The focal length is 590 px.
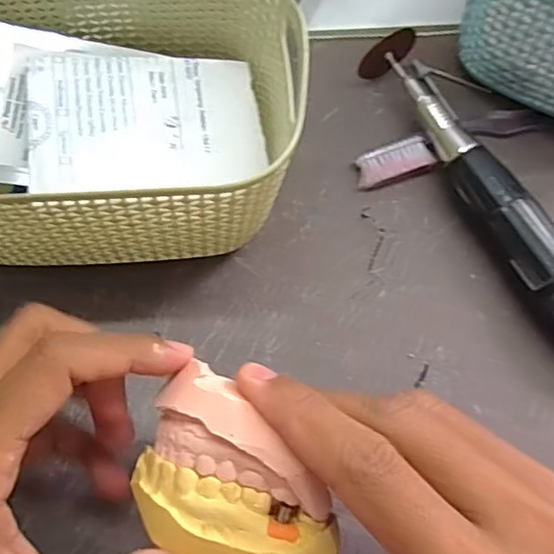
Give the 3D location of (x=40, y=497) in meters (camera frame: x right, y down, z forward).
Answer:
(-0.101, 0.092, 0.240)

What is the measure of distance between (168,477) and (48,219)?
106mm

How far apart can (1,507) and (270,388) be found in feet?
0.276

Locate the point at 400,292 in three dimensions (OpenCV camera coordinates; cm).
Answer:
(5.6, 0.7, 28.6)

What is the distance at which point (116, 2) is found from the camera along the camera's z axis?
0.854ft

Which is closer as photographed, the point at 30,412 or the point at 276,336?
the point at 30,412

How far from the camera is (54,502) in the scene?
241 mm

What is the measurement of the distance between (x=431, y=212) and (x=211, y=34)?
140 millimetres

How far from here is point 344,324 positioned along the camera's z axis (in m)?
0.278

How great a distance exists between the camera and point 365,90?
1.074 feet

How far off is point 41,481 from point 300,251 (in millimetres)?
155

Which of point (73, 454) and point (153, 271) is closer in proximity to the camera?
point (73, 454)

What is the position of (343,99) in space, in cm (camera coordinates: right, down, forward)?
(3.4, -9.7, 32.5)

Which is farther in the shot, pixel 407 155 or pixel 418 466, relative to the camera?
pixel 407 155

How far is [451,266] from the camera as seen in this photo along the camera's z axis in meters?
0.294

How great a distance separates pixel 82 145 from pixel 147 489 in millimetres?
144

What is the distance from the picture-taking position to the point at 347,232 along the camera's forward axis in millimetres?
294

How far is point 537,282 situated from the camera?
0.273 meters

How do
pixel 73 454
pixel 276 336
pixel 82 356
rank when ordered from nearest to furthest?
pixel 82 356
pixel 73 454
pixel 276 336

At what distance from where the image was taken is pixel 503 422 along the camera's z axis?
272mm

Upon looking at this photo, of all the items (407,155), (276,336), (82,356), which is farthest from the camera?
(407,155)

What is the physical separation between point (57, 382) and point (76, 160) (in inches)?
4.37

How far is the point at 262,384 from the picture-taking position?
0.176 metres
